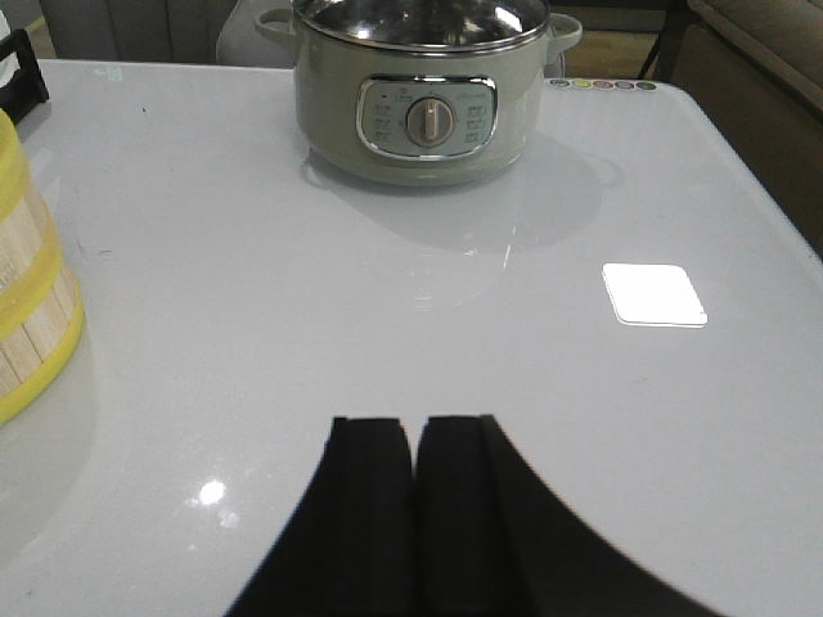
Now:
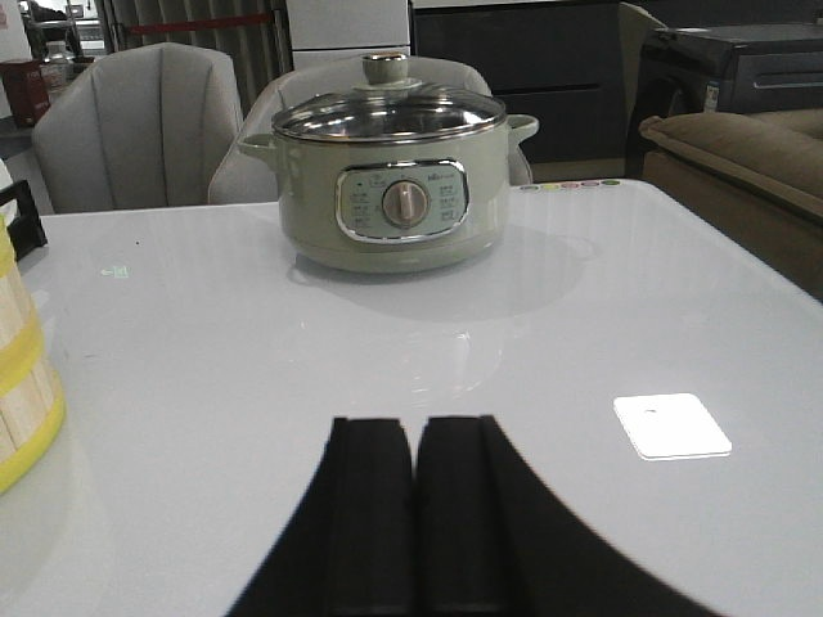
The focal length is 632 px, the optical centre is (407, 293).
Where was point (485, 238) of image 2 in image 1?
[508, 156]
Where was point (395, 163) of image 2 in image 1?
[423, 78]
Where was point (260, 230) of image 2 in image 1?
[272, 108]
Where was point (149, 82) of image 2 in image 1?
out of view
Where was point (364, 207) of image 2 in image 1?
[386, 121]
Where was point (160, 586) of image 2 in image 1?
[182, 514]
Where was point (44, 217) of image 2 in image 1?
[43, 62]
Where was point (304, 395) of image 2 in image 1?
[314, 323]
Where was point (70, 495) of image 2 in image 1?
[95, 411]
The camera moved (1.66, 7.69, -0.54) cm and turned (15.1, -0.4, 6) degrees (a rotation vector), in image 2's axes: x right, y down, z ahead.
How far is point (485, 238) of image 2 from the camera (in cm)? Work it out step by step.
Match in image 1: (508, 156)
Lens distortion: small
Without the rotation = (508, 156) rotated by (-15.1, 0.4, -6) degrees = (504, 315)
Shift in y = 315 - 238 = 77 px
Pixels from centre = 315 - 293 = 22 px
Depth = (focal length × move down - pixels from centre × move ahead) / shift = (632 × 7.69 - 22 × (-0.54)) / 77 = (4860.08 - (-11.88)) / 77 = 4871.96 / 77 = 63.3 cm
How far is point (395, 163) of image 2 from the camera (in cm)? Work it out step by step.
Match in image 1: (423, 78)
Lens distortion: small
Without the rotation = (423, 78) rotated by (-15.1, 0.4, -6) degrees = (414, 251)
Shift in y = 251 - 163 = 88 px
Pixels from centre = 251 - 293 = -42 px
Depth = (focal length × move down - pixels from centre × move ahead) / shift = (632 × 7.69 - (-42) × (-0.54)) / 88 = (4860.08 - 22.68) / 88 = 4837.4 / 88 = 55.0 cm
